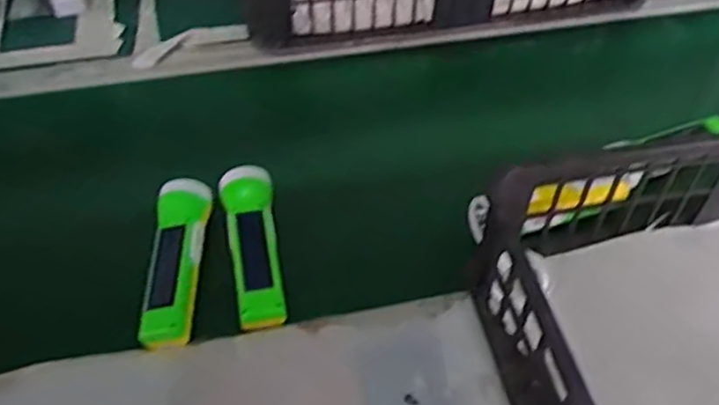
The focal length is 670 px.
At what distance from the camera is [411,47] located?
0.927 meters

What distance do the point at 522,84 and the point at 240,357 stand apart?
0.635 meters

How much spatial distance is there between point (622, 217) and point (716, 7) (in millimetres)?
532

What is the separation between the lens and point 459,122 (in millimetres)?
1013

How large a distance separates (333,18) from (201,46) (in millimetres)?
178

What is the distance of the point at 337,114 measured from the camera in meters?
0.943

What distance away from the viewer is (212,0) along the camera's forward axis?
0.960m

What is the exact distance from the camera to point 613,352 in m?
0.596

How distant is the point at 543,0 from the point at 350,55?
0.278m

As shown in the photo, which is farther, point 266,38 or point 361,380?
point 266,38

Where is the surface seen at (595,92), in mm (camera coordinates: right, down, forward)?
(369, -173, 1050)

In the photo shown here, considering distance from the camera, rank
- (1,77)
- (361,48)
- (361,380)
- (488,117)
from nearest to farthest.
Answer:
(361,380), (1,77), (361,48), (488,117)

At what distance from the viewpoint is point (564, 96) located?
1.044 meters

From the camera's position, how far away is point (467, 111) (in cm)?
100.8

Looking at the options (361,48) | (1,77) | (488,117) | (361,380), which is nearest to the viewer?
(361,380)

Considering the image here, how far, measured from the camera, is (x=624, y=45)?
1.018 metres

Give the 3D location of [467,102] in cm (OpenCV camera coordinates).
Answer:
(16.1, -14.9, 99.9)

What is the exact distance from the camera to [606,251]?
0.662m

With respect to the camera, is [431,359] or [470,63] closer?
[431,359]

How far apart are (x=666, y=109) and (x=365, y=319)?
0.721 metres

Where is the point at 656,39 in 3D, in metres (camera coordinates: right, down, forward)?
(0.452, -0.248, 1.018)

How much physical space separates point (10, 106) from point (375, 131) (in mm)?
471

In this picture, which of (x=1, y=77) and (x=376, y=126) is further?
(x=376, y=126)
